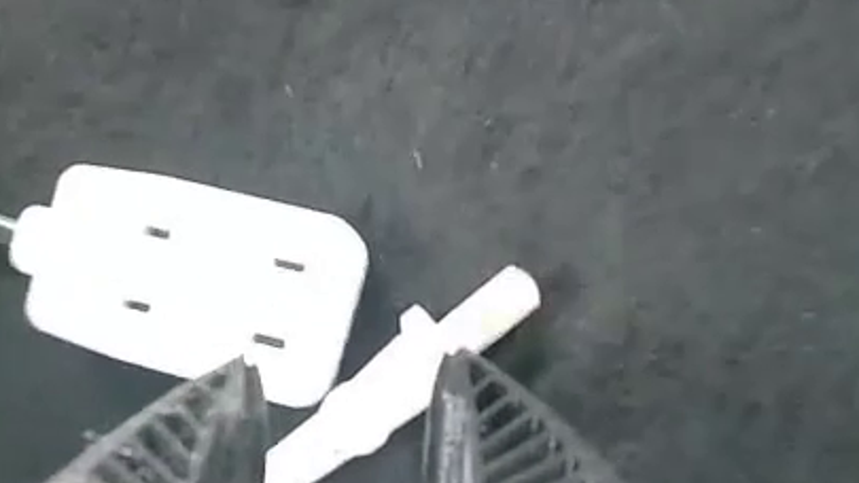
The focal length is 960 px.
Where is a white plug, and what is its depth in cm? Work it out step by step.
Position in the image: (164, 274)
Edge pixels: (16, 230), (350, 321)
Apparent span = sqrt((350 - 16)**2 + (321 - 230)**2) = 346 px
Actual span ~ 5.6 cm
Distance from the camera = focal length * actual span / apparent span = 960 * 5.6 / 346 = 15.5 cm
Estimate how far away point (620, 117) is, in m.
0.161
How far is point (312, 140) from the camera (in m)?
0.168
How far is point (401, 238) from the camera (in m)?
0.164
